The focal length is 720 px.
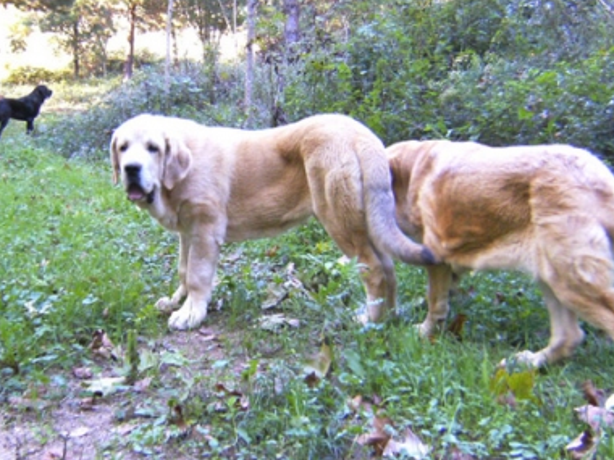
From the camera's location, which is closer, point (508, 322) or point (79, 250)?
point (508, 322)

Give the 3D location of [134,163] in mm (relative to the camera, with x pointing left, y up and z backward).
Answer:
(1130, 435, -4631)

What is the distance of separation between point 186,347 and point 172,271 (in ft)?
5.01

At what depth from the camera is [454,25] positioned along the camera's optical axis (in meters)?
8.50

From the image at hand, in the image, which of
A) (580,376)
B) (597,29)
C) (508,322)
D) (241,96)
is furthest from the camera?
(241,96)

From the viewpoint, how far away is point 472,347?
12.9ft

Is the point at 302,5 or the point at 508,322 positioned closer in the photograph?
the point at 508,322

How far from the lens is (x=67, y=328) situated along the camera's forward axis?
434 cm

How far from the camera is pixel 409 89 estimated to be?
281 inches

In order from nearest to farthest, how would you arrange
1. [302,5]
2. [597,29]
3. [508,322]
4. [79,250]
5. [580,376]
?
1. [580,376]
2. [508,322]
3. [79,250]
4. [597,29]
5. [302,5]

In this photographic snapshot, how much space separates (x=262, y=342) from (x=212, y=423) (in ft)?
3.67

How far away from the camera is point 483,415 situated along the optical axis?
10.7 ft

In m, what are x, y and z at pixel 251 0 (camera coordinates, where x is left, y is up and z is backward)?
(0.85, 3.50, -10.86)

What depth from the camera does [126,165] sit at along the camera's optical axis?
4.65 metres

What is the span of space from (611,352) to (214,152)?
112 inches

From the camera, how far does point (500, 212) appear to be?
3.69m

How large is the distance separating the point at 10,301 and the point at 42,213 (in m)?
2.90

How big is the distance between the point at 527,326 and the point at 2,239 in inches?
170

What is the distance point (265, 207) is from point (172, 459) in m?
2.40

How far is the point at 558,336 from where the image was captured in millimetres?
3866

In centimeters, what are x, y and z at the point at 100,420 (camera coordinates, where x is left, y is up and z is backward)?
(101, -93, -345)

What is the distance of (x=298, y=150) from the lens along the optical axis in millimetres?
4937

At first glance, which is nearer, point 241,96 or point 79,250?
point 79,250
